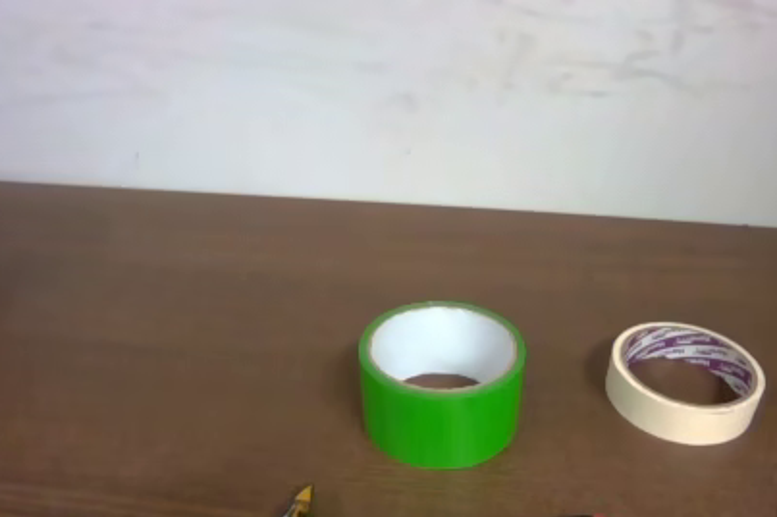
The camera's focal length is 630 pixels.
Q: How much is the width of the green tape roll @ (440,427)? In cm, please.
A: 8.1
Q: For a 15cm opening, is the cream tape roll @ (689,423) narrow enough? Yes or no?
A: Yes
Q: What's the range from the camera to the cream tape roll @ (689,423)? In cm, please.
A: 34.8
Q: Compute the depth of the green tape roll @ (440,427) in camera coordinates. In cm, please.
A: 31.4
